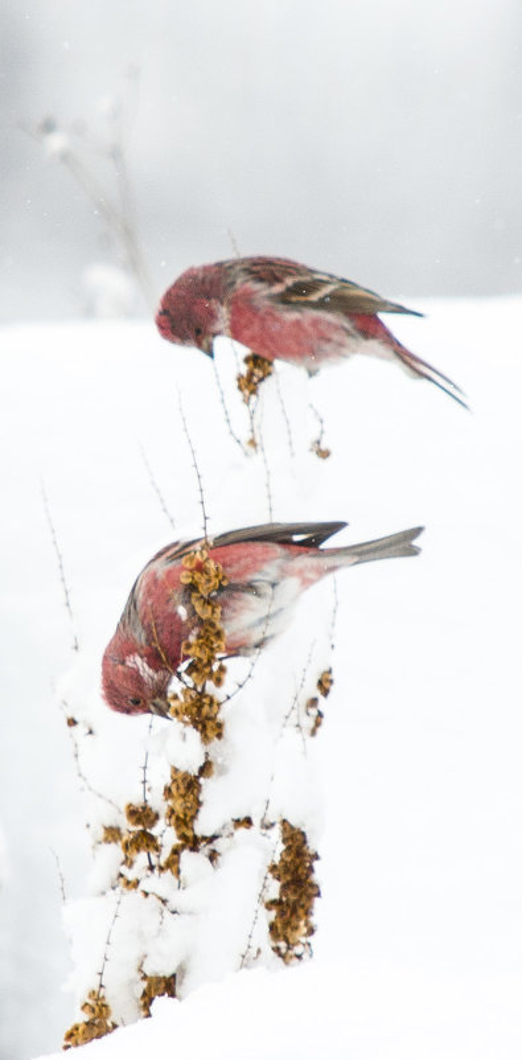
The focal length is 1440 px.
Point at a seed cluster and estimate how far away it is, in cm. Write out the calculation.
Location: (292, 896)
Edge pixels: (290, 962), (295, 828)
Size in pixels = √((295 - 290)² + (962 - 828)²) = 134 px
True size ≈ 5.9 cm
Distance = focal length · true size / size in pixels = 1440 · 5.9 / 134 = 63.4 cm
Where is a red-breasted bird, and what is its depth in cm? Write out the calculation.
Location: (239, 599)
Edge pixels: (102, 668), (419, 528)
Size in pixels = √((419 - 102)² + (668 - 528)²) = 347 px
True size ≈ 14.4 cm
Distance = focal length · true size / size in pixels = 1440 · 14.4 / 347 = 59.8 cm
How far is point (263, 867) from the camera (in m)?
0.618
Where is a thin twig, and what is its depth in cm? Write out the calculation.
Location: (60, 567)
Edge pixels: (41, 483), (77, 650)
Size in pixels = √((77 - 41)² + (650 - 483)²) = 171 px
True size ≈ 7.8 cm
Distance = focal length · true size / size in pixels = 1440 · 7.8 / 171 = 65.7 cm
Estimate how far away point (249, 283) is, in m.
0.620
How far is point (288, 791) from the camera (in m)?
0.626
